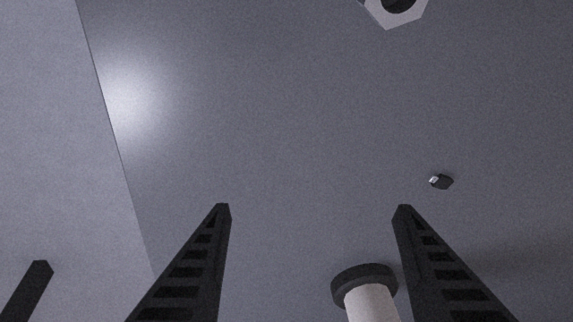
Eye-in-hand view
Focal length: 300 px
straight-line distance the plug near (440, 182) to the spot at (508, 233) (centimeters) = 17
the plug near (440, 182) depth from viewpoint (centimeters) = 30
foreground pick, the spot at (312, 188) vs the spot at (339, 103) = spot at (339, 103)
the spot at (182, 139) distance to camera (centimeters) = 25
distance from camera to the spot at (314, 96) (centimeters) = 24
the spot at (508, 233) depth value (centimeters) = 39
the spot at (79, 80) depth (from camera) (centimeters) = 92
